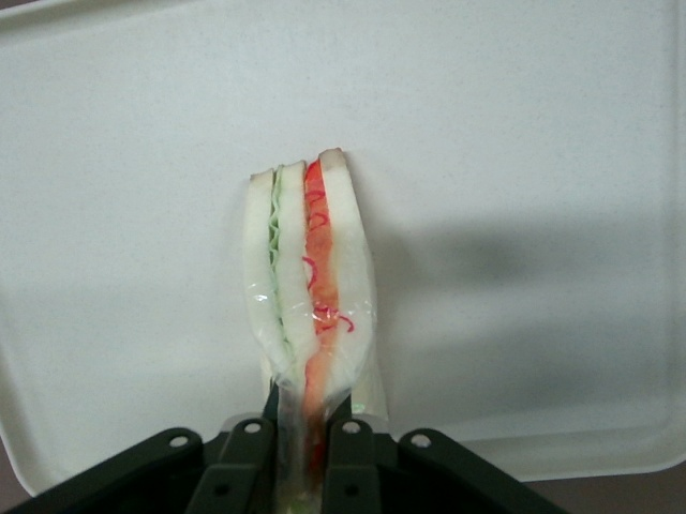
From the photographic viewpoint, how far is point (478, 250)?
0.661ft

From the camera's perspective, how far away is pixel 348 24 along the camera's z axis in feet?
0.608

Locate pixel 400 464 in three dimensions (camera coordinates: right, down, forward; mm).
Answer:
(14, 52, 107)

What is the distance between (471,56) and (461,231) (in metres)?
0.079

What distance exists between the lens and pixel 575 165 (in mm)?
189

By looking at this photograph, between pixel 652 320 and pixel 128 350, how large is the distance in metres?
0.274

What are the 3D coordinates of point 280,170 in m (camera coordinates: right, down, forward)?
(-0.030, -0.042, 0.191)

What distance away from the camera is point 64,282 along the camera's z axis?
226mm

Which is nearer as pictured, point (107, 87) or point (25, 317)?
point (107, 87)

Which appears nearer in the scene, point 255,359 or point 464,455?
point 464,455

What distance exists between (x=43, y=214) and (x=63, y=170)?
2.7 cm

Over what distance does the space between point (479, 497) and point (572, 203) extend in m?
0.151

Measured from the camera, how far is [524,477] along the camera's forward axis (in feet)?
0.724

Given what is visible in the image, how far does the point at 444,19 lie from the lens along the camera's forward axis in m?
0.181

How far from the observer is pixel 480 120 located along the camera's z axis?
189mm

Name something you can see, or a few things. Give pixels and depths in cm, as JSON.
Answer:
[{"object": "sandwich", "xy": [308, 277], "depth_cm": 15.7}, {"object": "tray", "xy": [515, 138], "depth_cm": 18.9}]

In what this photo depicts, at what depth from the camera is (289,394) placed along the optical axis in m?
0.135

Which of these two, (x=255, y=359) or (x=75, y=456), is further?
(x=75, y=456)
